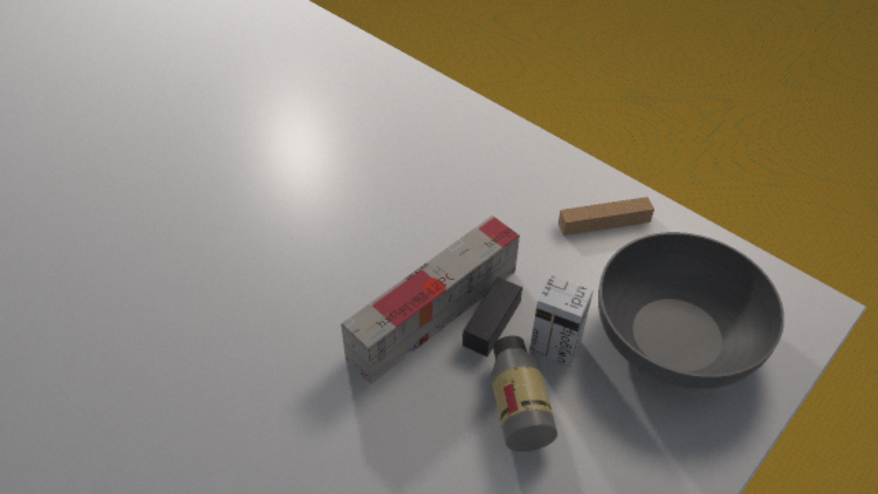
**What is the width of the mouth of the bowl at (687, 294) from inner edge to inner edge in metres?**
About 0.16m

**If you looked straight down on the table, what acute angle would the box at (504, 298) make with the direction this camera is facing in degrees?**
About 28°

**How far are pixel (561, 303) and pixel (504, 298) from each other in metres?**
About 0.08m

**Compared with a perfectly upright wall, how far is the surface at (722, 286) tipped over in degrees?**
About 46°

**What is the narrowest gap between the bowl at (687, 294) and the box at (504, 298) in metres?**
About 0.07m

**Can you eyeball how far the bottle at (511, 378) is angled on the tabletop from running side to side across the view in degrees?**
About 81°

